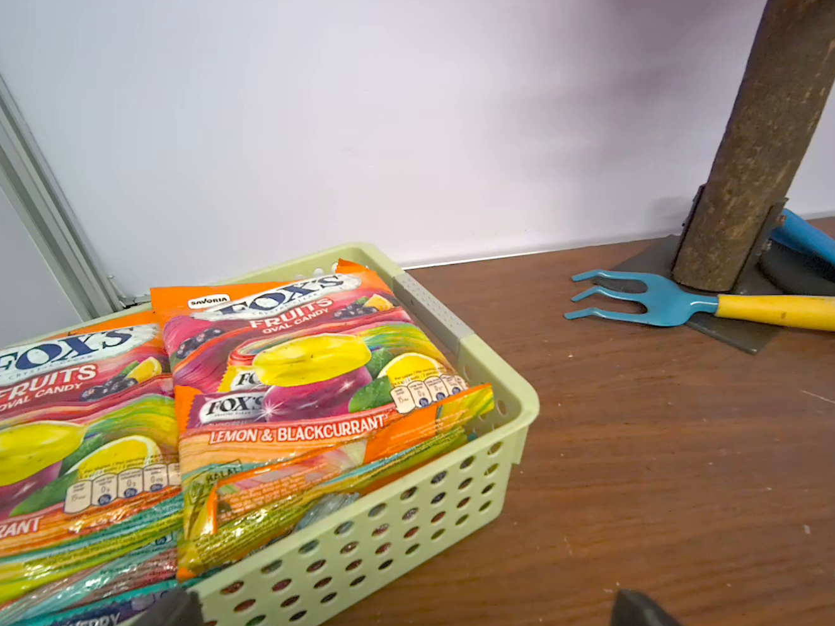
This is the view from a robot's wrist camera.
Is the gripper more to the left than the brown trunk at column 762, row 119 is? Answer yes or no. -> Yes.
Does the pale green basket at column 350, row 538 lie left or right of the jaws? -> Going by the photo, left.
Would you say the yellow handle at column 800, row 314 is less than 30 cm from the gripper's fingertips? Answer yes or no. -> No.
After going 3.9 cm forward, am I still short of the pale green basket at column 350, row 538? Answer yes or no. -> Yes.
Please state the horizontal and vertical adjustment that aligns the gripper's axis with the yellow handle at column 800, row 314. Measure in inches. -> To line the gripper up with the yellow handle at column 800, row 314 in its own frame, it should move 12.5 in to the right and 1.5 in down.
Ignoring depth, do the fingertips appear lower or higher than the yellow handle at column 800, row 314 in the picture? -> In the picture, the fingertips appear lower than the yellow handle at column 800, row 314.
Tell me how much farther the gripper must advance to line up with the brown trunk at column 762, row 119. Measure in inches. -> About 11.1 in, forward only.
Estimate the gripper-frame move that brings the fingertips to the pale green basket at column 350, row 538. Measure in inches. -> Move 0.8 in to the left, 2.1 in down and 2.3 in forward.
